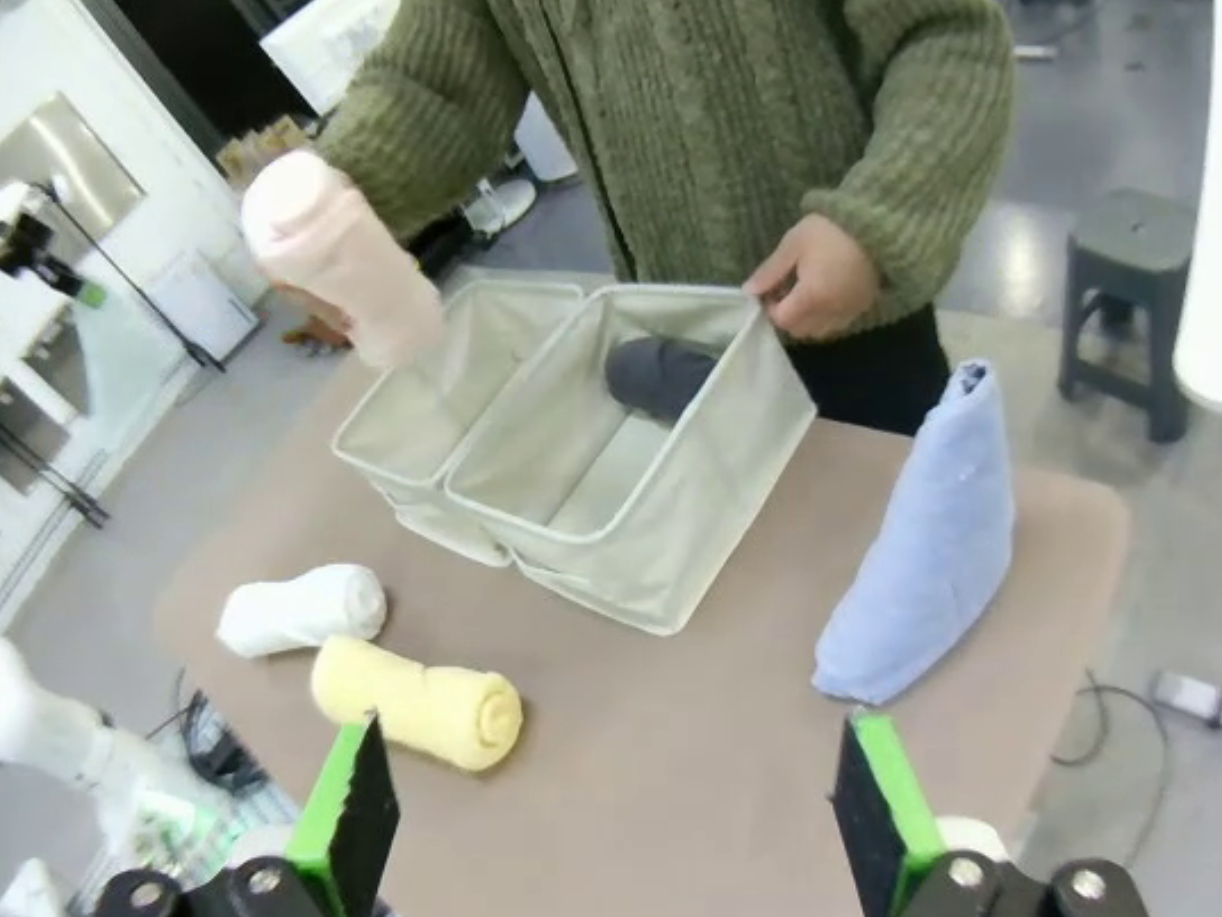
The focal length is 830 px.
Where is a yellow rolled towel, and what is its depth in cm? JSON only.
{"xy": [415, 706], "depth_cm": 69.9}
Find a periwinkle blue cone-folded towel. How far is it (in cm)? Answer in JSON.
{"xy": [918, 544], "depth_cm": 52.5}
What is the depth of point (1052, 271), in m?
1.943
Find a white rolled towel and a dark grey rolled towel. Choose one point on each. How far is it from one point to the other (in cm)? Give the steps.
White rolled towel: pixel (299, 608), depth ~ 85.5 cm
Dark grey rolled towel: pixel (658, 369), depth ~ 80.7 cm
Gap across the image ~ 45.7 cm
Depth gap = 85.5 - 80.7 = 4.8 cm
Total distance = sqrt(gap across the image**2 + depth gap**2) = sqrt(45.7**2 + 4.8**2) = 46.0 cm
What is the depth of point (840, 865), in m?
0.523
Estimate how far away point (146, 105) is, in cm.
372.9
